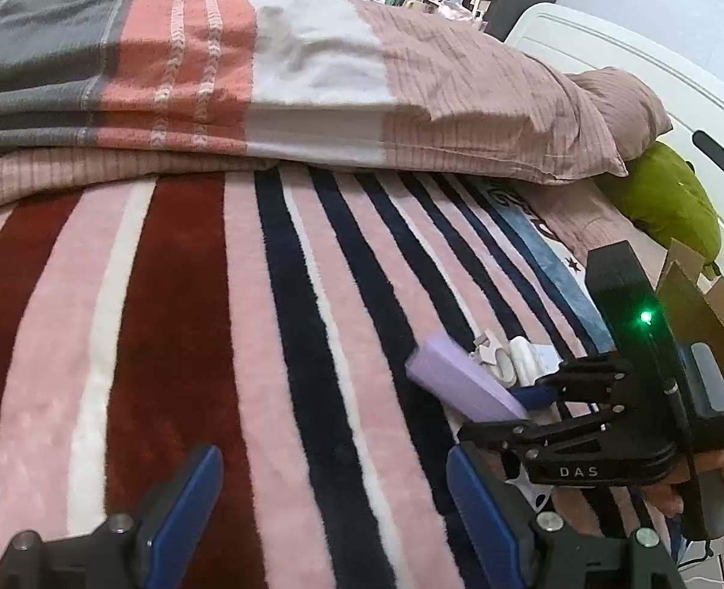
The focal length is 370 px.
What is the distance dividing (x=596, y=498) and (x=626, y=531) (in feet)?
0.167

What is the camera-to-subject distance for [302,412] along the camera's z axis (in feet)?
0.665

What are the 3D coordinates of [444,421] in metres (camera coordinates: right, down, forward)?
(0.056, 0.083, 0.233)

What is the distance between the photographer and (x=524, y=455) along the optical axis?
171 mm

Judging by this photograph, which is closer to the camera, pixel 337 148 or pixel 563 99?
pixel 337 148

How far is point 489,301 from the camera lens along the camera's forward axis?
357 mm

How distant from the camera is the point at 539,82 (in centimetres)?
48.4

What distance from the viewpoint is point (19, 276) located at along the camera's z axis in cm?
18.8

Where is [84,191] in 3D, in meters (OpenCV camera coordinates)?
(-0.266, -0.113, 0.281)

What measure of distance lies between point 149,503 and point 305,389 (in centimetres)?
14.6

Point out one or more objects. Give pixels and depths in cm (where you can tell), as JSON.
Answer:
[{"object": "green cushion", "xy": [664, 198]}, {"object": "folded quilt", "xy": [215, 72], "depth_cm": 31.9}, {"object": "lilac box", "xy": [464, 380], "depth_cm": 21.4}, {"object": "cardboard box", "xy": [718, 326]}]

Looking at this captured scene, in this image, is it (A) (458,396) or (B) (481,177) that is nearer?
(A) (458,396)

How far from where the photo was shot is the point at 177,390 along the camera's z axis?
184mm

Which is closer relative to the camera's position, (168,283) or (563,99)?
(168,283)

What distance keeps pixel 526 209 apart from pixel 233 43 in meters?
0.525

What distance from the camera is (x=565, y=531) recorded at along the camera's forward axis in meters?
0.065

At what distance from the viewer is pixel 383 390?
235 millimetres

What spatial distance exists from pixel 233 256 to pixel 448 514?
0.240 metres
